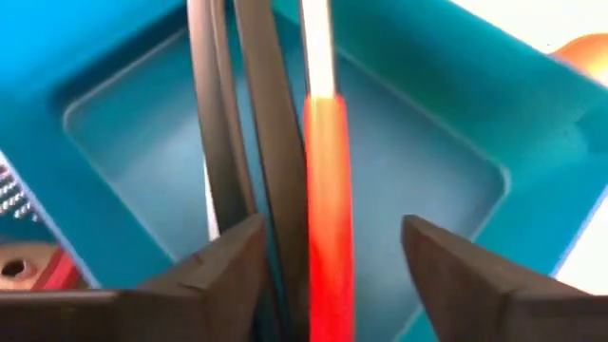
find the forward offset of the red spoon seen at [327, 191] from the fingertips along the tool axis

About 0.010 m

